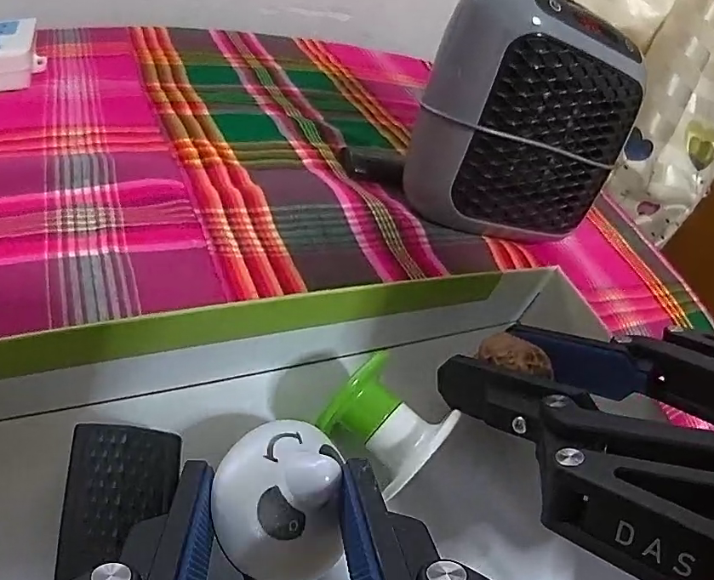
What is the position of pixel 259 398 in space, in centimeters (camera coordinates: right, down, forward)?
(-3.0, 3.4, 15.9)

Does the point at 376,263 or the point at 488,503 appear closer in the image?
the point at 488,503

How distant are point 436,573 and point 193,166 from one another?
21.5cm

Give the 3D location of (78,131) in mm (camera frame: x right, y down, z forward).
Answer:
(-139, -86, 234)

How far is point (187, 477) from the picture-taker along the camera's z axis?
104 mm

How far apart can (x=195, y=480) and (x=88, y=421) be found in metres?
0.051

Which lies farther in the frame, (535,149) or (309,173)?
(309,173)

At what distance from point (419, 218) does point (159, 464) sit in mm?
188

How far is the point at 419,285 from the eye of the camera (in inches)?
6.82

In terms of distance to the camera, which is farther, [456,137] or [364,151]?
[364,151]

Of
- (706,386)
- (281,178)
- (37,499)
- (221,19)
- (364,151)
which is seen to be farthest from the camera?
(221,19)

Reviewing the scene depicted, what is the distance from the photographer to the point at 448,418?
0.138m

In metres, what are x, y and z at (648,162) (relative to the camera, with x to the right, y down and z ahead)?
(0.424, -0.190, 0.657)

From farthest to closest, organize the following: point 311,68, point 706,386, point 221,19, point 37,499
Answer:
point 221,19 → point 311,68 → point 706,386 → point 37,499

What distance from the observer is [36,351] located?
11.2 centimetres

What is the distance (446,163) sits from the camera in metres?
0.237

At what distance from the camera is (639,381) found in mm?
156

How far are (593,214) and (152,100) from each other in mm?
323

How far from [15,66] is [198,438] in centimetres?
25.2

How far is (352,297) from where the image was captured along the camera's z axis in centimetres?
16.0

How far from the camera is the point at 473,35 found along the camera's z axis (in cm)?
20.5

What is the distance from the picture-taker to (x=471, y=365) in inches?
6.38

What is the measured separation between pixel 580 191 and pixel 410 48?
15.25 inches
